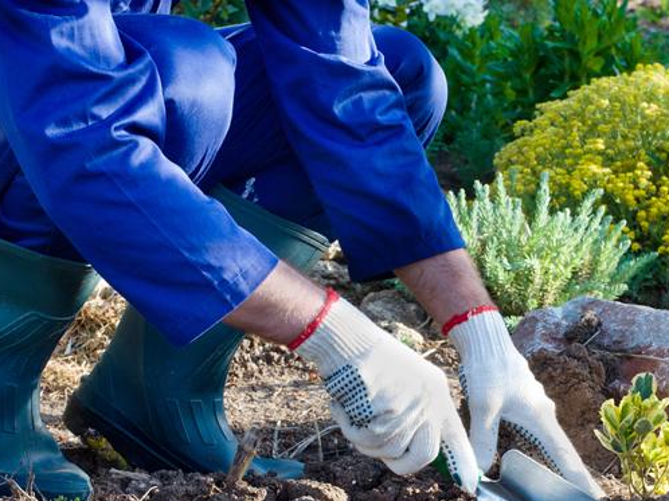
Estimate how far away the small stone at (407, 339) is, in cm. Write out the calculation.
Edge pixels: (385, 324), (425, 349)
Physical span ≈ 12.6 cm
Span in the image = sqrt((425 - 385)^2 + (349 - 324)^2) = 47 px
Focal length ≈ 1330 px
Depth = focal length * physical span / span in the image = 1330 * 12.6 / 47 = 356.6 cm
